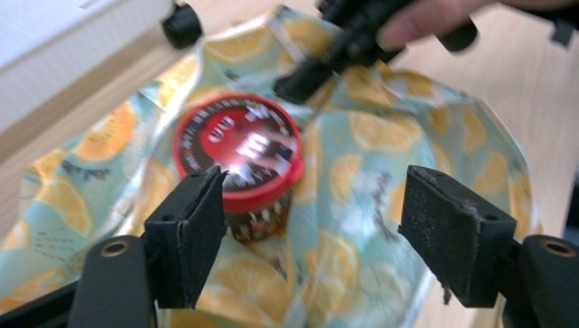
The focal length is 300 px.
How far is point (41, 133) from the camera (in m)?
0.23
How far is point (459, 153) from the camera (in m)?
0.21
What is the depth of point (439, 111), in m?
0.20
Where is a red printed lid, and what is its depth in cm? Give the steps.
Pixel: (238, 133)
Endpoints: (191, 110), (289, 187)
Size in pixels = sqrt((289 - 191)^2 + (187 - 110)^2) = 125 px
Physical size: about 6.5 cm
Depth = focal length * physical size / size in pixels = 300 * 6.5 / 125 = 15.6 cm
